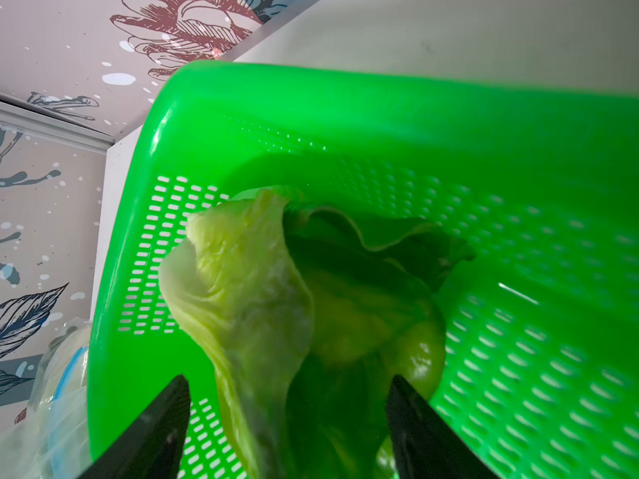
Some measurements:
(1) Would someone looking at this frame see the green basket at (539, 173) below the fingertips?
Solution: no
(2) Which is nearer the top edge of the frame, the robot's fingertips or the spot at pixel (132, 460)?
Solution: the robot's fingertips
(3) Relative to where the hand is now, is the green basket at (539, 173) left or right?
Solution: right
